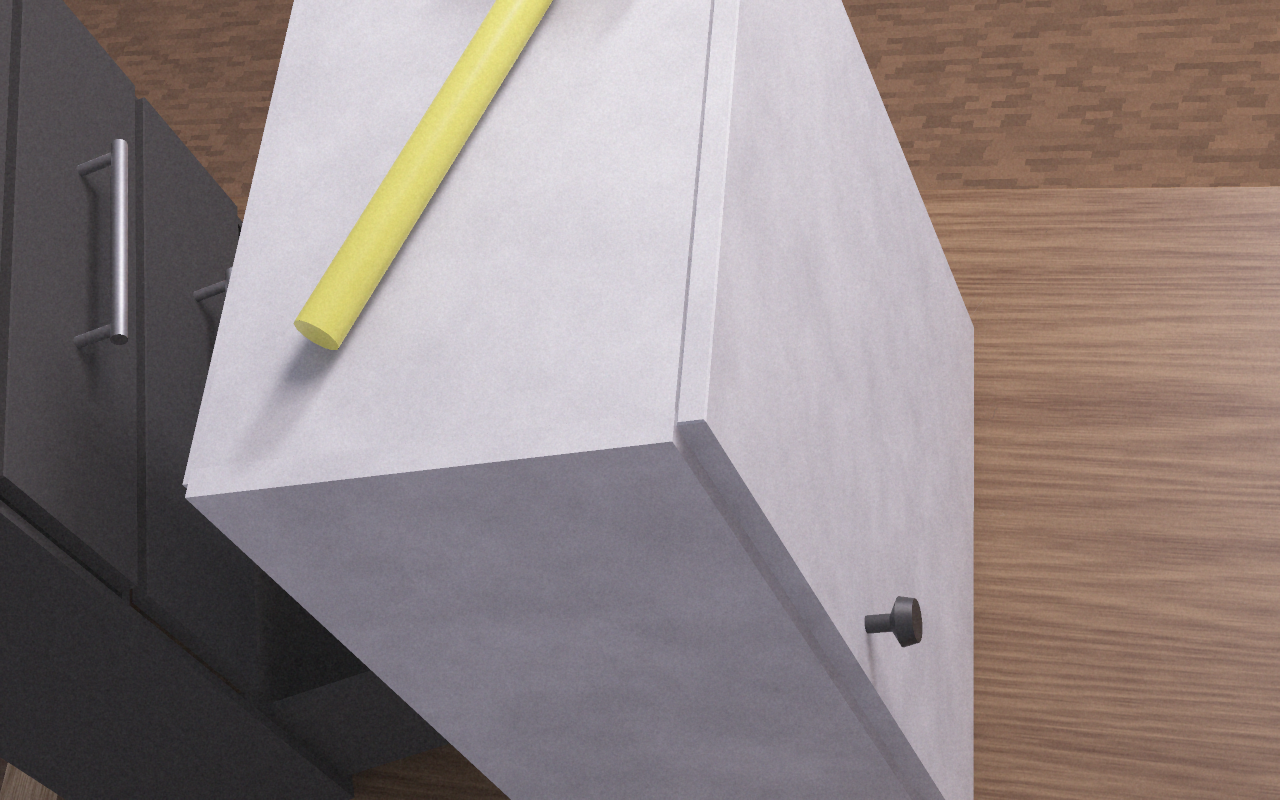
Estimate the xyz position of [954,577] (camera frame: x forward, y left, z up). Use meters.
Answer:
(1.356, -0.206, -0.116)

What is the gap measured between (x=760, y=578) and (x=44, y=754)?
24.09 inches

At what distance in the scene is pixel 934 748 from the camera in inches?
48.98

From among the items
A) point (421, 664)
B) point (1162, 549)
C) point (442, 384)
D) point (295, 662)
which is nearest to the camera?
point (442, 384)

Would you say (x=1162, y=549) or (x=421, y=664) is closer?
(x=421, y=664)

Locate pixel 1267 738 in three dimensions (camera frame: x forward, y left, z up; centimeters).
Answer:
(128.8, -39.1, -21.1)

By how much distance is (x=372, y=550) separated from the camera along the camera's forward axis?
1.02 metres

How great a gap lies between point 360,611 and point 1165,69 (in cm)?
197.6

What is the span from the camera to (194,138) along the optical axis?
3402 mm

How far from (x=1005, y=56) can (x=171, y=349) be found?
1.74 metres

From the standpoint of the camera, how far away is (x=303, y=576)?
1.05 m

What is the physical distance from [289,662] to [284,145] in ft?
1.94

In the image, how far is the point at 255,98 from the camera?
11.158 feet

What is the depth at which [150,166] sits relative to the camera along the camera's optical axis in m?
1.50

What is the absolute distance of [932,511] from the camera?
4.319ft

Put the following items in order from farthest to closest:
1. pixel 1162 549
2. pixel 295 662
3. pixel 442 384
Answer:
pixel 295 662, pixel 1162 549, pixel 442 384

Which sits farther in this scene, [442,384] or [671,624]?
[671,624]

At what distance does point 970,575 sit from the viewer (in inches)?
55.36

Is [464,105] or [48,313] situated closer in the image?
[464,105]

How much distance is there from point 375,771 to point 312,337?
1.942 feet

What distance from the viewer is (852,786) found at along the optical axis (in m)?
1.23

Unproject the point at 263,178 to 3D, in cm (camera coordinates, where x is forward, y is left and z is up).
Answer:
(108.6, 19.8, 11.6)

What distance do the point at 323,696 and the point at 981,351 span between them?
533 millimetres
